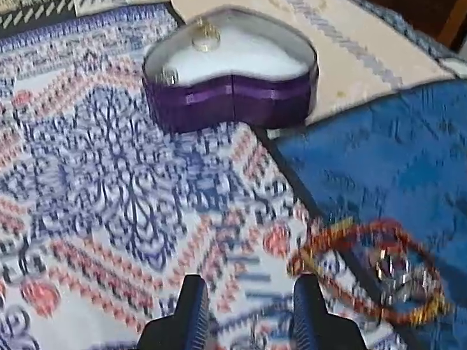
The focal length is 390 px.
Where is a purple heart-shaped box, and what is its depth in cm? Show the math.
Position in the image: (246, 78)
Edge pixels: (143, 72), (317, 65)
Apparent size = sqrt((317 - 143)**2 + (72 - 65)**2) = 174 px
Actual size ~ 9.8 cm
Distance from the camera = focal length * actual size / apparent size = 390 * 9.8 / 174 = 22.0 cm
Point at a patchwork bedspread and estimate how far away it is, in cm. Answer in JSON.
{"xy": [5, 216], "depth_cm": 15.8}
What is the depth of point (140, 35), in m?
0.290
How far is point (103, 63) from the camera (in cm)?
26.5
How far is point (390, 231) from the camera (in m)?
0.182
